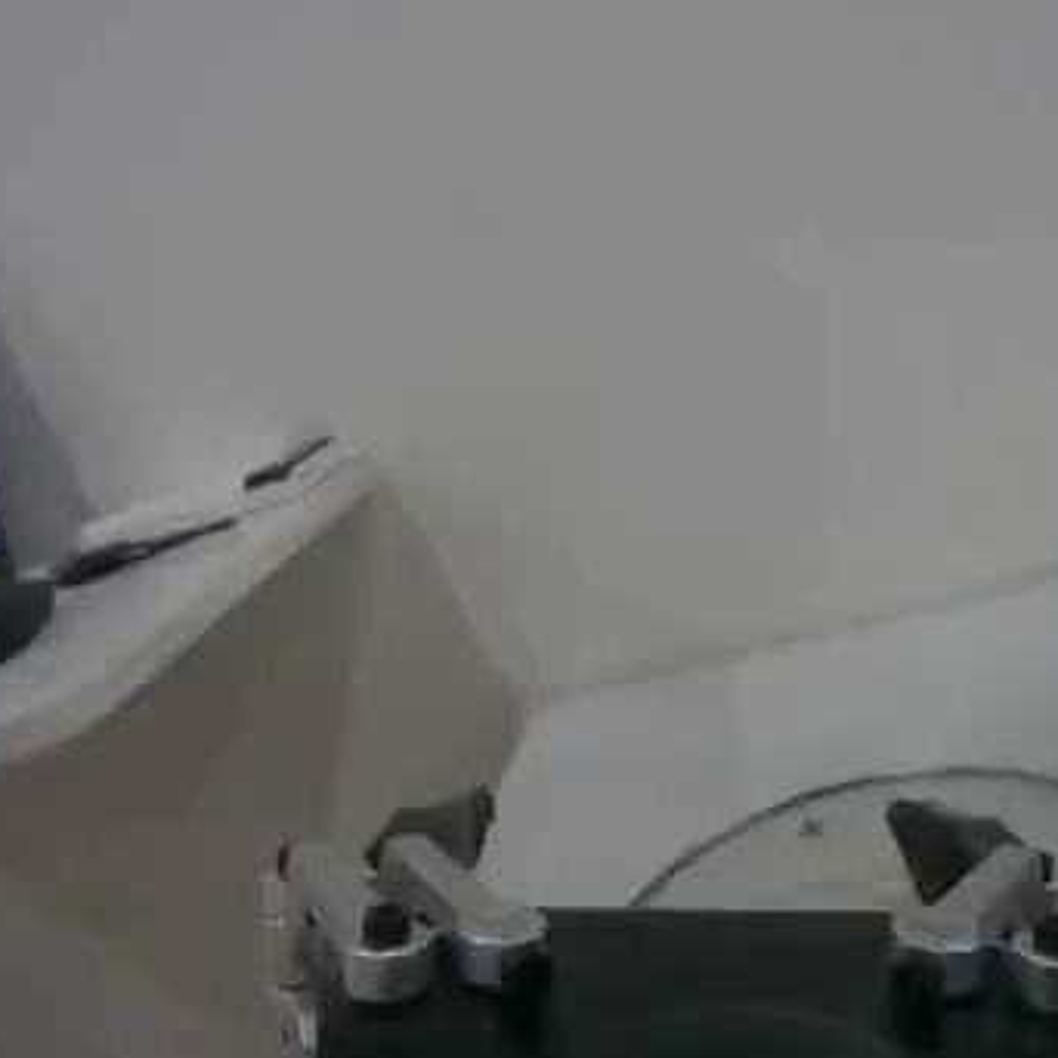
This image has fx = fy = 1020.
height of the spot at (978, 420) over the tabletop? 115 millimeters
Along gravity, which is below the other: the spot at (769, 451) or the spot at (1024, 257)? the spot at (769, 451)
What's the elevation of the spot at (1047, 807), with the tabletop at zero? 0 millimeters
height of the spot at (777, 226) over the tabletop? 269 millimeters
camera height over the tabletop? 317 millimeters
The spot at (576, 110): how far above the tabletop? 373 millimeters
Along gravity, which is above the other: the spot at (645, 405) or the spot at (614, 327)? the spot at (614, 327)
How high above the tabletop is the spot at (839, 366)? 175 millimeters
